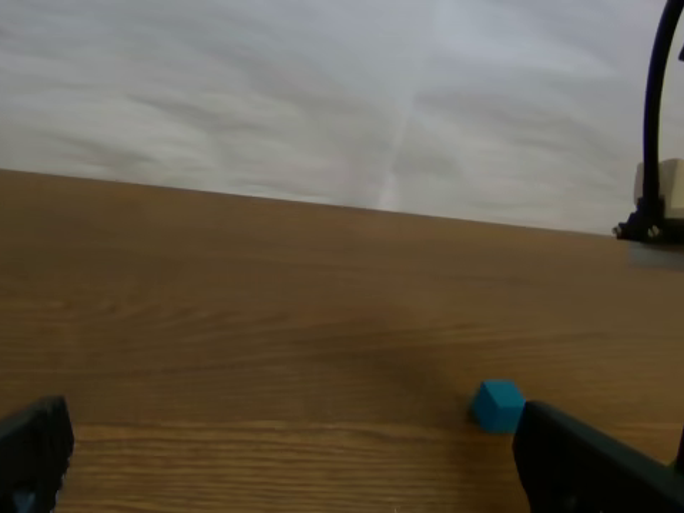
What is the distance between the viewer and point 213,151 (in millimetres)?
584

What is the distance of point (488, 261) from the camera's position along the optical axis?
617 millimetres

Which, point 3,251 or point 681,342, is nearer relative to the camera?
point 3,251

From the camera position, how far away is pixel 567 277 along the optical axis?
0.63 m

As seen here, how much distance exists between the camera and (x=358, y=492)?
0.28 metres

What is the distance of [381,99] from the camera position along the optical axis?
1.976ft

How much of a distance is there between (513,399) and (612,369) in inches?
6.86

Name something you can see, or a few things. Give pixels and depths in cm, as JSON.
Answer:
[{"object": "blue cube", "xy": [496, 406], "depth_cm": 34.6}]

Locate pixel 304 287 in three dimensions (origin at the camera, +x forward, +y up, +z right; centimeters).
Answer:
(46.4, -3.1, -3.9)

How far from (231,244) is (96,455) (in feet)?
0.91

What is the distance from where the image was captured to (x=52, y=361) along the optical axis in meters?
0.30

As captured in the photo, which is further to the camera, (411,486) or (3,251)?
(3,251)

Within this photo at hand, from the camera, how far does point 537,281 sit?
23.61 inches

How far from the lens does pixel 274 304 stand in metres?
0.43

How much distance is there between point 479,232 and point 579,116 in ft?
0.68

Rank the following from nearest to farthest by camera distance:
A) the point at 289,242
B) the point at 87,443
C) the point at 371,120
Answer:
the point at 87,443
the point at 289,242
the point at 371,120

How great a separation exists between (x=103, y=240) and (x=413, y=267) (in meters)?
0.35

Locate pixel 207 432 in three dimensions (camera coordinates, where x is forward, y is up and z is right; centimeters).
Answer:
(29.2, -11.5, -8.8)
